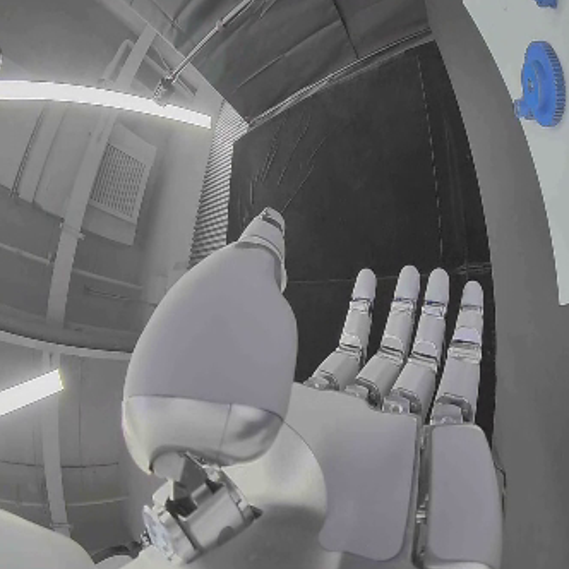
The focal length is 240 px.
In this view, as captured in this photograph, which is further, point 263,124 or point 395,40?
point 263,124

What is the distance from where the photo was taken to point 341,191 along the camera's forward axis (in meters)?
0.877

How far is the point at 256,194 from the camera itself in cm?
124.5

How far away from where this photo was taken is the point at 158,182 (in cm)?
198.3

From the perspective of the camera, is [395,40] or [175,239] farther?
[175,239]

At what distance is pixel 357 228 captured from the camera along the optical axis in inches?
32.18

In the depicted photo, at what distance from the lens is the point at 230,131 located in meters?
1.655

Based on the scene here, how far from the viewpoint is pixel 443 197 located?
0.617 meters

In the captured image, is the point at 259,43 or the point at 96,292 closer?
the point at 259,43

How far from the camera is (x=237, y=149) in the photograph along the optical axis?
144.9 centimetres

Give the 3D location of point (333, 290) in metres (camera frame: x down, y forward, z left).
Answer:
(0.018, 0.858, -0.181)

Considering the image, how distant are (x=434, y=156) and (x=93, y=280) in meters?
2.524

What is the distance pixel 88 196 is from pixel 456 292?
2.241m

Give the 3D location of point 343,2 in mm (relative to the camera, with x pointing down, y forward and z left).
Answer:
(-965, 688, -249)

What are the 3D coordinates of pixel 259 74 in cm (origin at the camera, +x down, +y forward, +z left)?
(-91.4, 106.8, 14.6)

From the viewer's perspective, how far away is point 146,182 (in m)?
1.948

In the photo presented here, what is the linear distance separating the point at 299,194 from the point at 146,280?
1.799 metres

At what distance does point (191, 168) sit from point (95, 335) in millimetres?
1531

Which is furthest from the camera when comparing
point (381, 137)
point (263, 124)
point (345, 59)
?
point (263, 124)

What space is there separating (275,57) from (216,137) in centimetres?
106.6

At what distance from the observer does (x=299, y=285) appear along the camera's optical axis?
971 millimetres

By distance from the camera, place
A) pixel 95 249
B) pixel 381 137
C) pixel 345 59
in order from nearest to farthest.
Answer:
pixel 381 137 < pixel 345 59 < pixel 95 249

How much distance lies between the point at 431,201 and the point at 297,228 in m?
0.558
